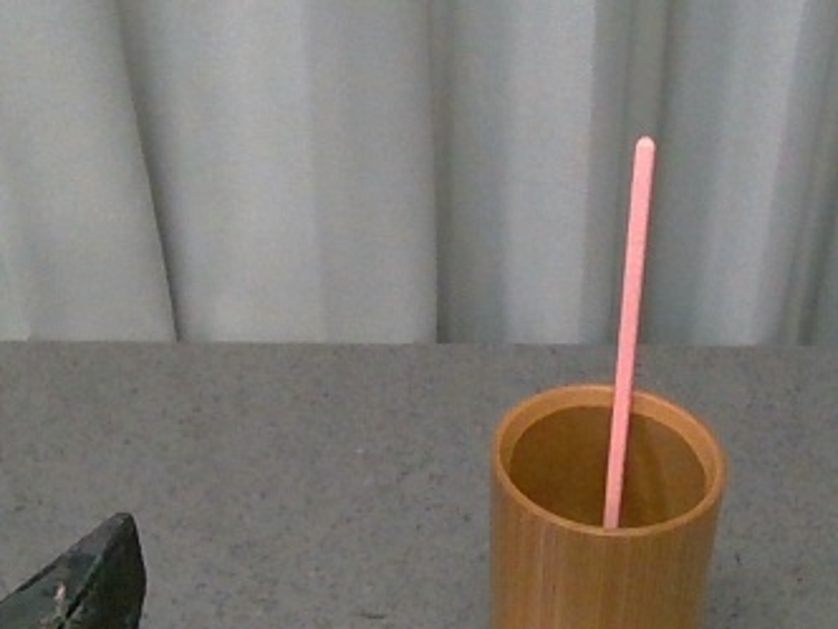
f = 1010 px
The salmon-pink chopstick lies roughly 297 mm from the fingertips.
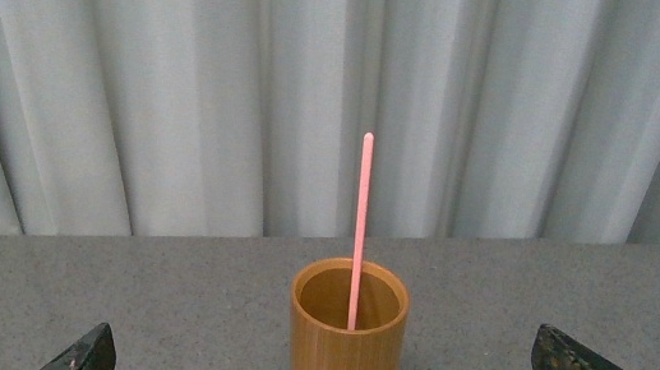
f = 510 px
The salmon-pink chopstick lies roughly 297 mm from the fingertips.
